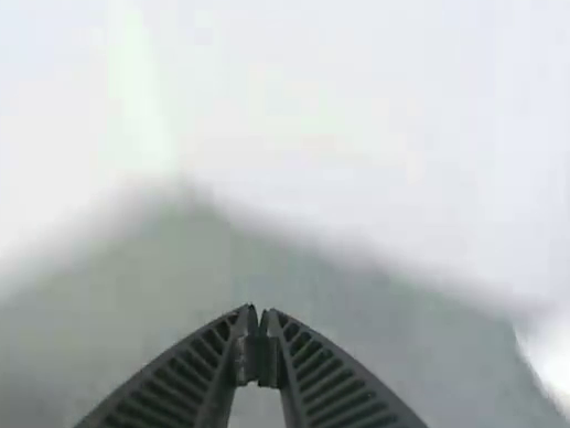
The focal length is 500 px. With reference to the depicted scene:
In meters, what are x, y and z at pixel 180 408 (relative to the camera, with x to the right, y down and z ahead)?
(-0.019, 0.036, 0.091)

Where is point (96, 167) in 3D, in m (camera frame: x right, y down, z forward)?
(-0.202, -0.050, 0.539)

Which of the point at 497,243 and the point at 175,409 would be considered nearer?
the point at 175,409

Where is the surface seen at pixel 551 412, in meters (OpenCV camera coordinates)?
(0.171, 0.127, 0.315)

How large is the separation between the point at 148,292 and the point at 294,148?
0.20 m

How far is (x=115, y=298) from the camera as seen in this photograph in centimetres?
44.7

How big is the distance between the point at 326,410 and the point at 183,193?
550mm

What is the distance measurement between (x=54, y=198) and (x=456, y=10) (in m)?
0.41

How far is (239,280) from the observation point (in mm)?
459

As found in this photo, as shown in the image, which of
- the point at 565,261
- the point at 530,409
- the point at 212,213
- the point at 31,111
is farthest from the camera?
the point at 212,213

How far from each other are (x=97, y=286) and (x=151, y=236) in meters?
0.09

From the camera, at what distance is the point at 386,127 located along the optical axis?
42.5 cm

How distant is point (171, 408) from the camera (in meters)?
0.09

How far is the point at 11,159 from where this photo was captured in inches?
18.54

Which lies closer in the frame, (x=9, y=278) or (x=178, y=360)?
(x=178, y=360)

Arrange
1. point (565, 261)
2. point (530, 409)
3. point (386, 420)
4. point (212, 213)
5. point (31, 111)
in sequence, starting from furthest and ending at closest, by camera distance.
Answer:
point (212, 213)
point (31, 111)
point (565, 261)
point (530, 409)
point (386, 420)

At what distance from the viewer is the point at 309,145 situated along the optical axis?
0.48 metres

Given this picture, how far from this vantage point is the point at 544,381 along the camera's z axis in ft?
1.09

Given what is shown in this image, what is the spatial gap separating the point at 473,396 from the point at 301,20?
32.5 centimetres

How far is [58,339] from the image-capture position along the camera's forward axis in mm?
406

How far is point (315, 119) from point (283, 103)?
3.8 cm

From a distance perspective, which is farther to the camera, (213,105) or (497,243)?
(213,105)

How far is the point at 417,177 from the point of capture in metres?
0.43
